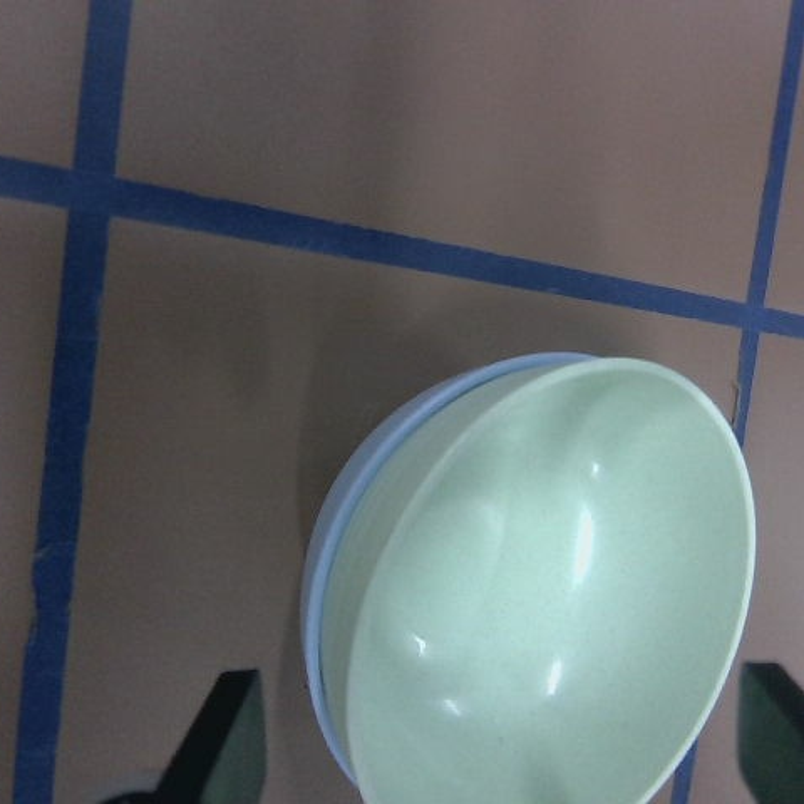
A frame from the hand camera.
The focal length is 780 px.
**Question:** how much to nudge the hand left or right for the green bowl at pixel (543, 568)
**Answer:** Right: 23 mm

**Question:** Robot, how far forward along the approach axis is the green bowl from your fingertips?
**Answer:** 98 mm

